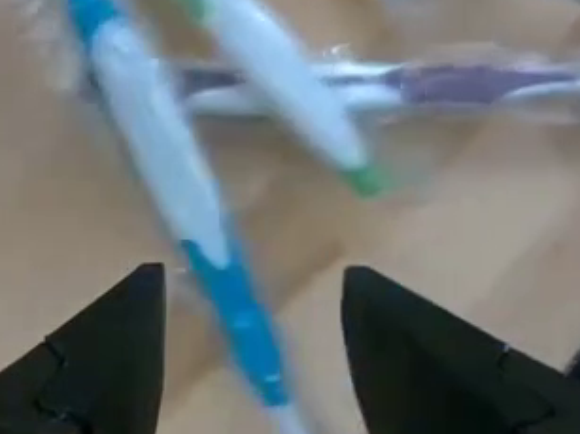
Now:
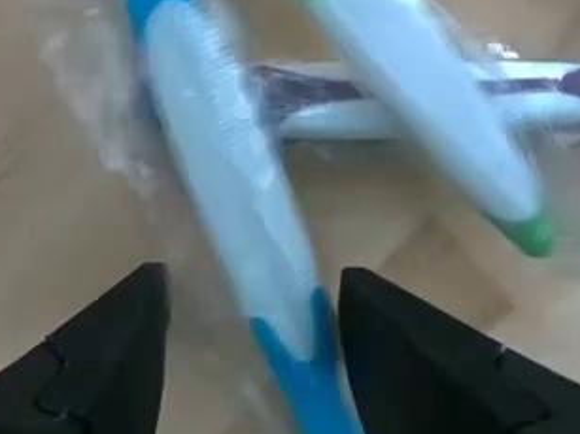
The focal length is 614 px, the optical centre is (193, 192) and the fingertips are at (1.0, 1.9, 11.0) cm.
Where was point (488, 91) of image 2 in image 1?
[328, 85]
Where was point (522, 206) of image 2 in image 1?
[355, 161]
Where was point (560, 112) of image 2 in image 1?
[377, 99]
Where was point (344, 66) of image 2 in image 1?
[228, 65]
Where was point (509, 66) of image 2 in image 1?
[338, 68]
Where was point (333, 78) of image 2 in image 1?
[219, 71]
